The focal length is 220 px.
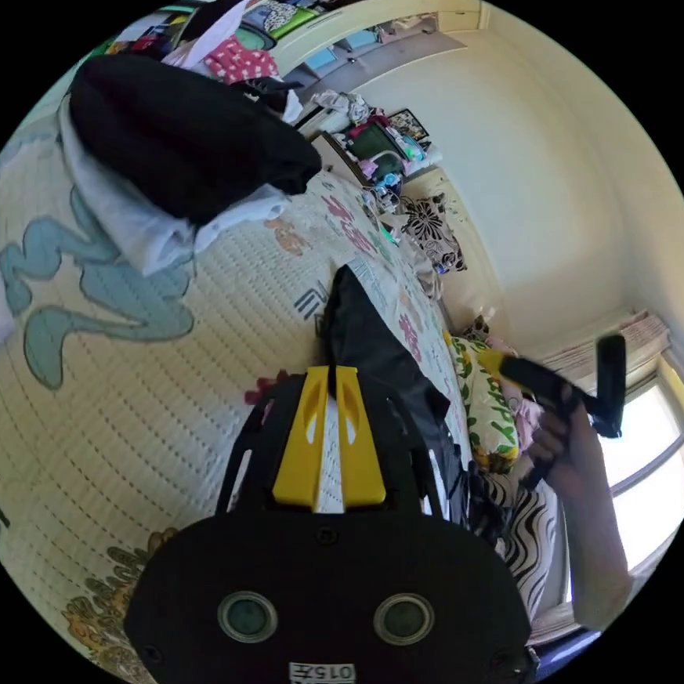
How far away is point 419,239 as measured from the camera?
5.906ft

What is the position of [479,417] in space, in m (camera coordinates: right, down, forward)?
(0.961, 0.498, 1.302)

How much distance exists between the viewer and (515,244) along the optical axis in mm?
1880

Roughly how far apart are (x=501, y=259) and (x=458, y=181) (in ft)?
3.115

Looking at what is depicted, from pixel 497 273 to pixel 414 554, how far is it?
2815 mm

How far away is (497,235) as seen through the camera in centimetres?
190.5

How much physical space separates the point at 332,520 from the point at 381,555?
1.6 centimetres

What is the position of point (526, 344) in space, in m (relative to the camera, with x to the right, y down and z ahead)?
(2.400, -0.027, 2.293)

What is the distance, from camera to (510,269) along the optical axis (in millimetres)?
2022

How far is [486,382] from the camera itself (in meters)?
1.464

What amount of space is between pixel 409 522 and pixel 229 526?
0.158 ft

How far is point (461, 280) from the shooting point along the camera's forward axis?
7.048 ft

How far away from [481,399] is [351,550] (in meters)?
1.714

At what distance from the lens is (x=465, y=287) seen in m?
2.177

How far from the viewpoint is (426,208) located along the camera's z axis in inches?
68.09

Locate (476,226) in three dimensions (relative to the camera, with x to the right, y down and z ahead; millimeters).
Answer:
(1418, -1249, 1929)

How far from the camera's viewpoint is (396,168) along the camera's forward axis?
1.614 metres

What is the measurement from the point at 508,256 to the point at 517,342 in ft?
3.655
